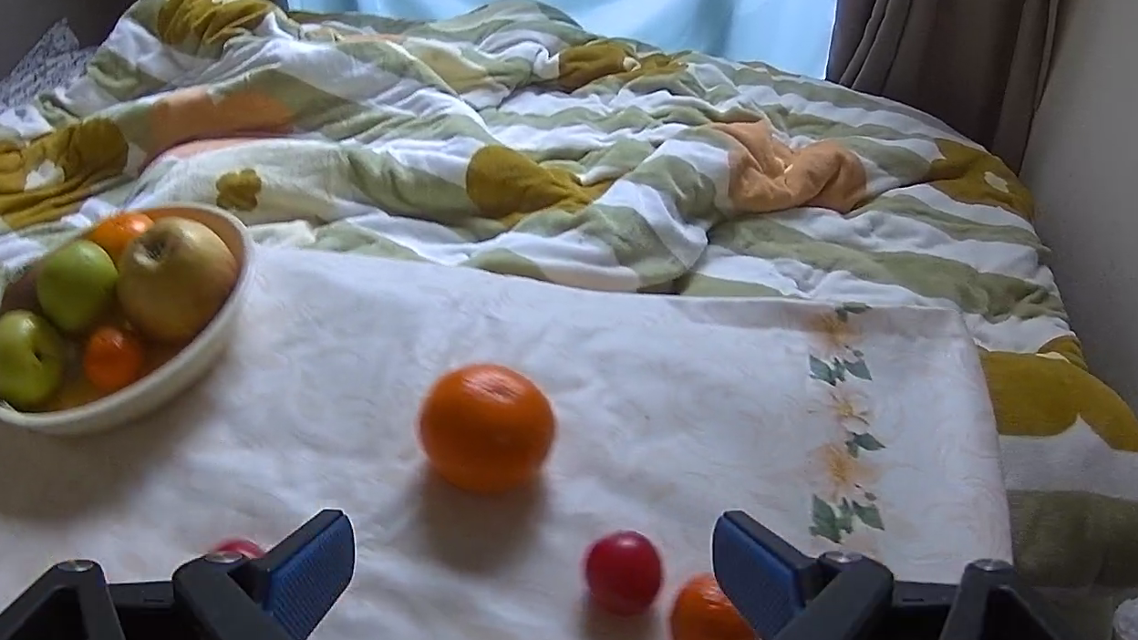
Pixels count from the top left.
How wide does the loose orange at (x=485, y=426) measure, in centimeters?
6 centimeters.

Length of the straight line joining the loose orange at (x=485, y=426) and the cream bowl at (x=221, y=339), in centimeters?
16 centimeters.

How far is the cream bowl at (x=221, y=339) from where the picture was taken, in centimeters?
33 centimeters.

